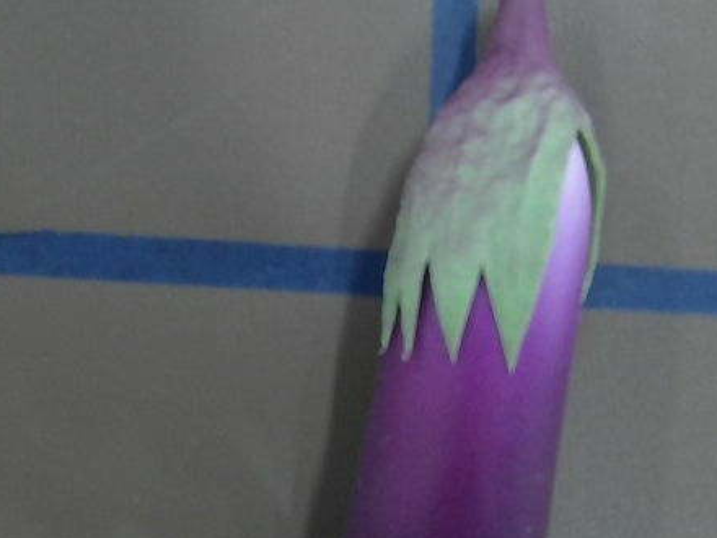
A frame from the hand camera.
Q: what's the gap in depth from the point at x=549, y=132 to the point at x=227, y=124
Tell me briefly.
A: Close to 3.4 cm.
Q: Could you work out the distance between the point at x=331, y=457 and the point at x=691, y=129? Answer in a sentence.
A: It comes to 10.7 cm.
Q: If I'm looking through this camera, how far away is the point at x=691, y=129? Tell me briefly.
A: Depth: 16.5 cm.
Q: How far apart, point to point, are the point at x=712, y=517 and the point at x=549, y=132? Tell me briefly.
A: Close to 10.2 cm.
